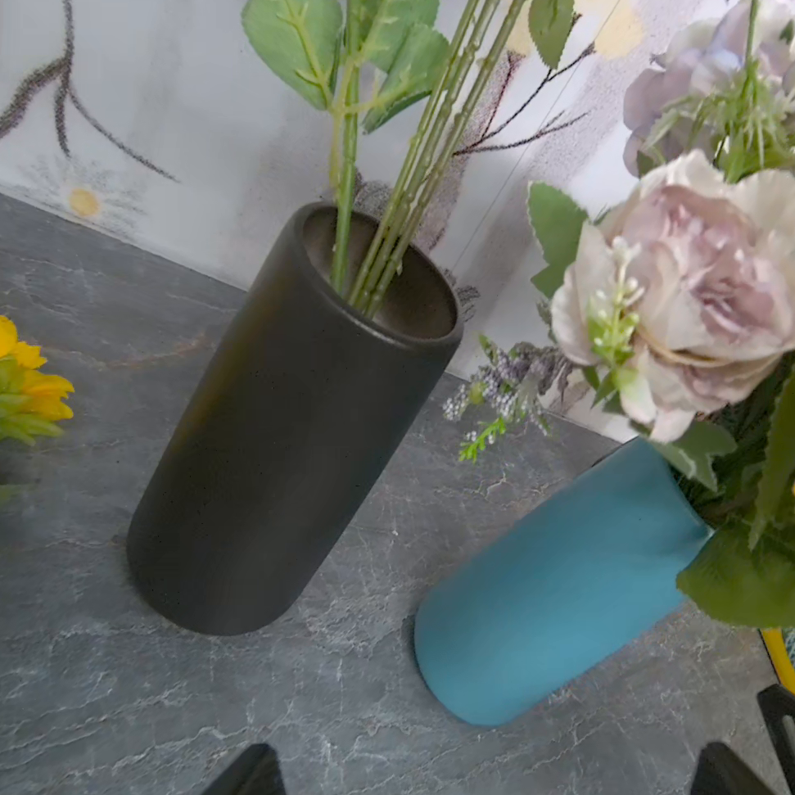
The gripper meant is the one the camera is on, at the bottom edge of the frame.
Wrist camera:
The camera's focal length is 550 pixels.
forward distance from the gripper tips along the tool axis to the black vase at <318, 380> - 12.0 centimeters.
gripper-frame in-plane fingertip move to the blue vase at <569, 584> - Right: 4.5 centimeters, down: 8.9 centimeters.
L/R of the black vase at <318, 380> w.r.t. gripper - Left.
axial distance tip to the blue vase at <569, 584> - 15.9 centimeters.
